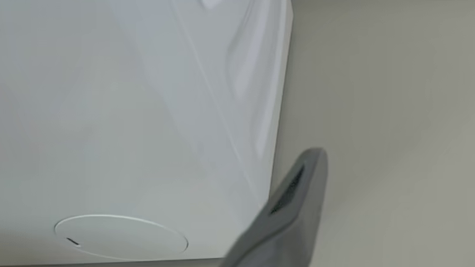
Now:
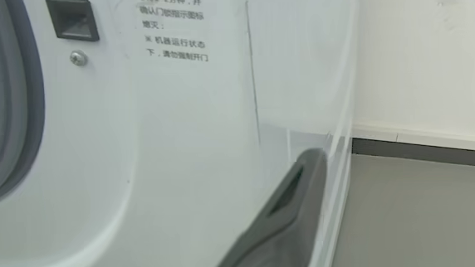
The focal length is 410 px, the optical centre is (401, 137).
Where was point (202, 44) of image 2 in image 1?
out of view
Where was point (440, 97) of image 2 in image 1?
out of view
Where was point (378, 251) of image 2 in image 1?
[332, 83]
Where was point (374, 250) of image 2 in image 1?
[328, 82]
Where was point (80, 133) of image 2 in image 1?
out of view
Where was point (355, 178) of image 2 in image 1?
[298, 13]
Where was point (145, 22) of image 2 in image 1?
out of view
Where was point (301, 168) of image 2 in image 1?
on the gripper
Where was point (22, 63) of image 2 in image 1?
out of view
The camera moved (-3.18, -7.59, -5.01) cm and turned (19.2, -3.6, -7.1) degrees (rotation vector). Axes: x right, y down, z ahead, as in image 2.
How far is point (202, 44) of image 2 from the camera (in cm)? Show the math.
Match in image 1: out of view, so can't triangulate
Depth: about 19.8 cm
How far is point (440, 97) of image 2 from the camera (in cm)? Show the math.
Match in image 1: out of view, so can't triangulate
Depth: about 89.1 cm
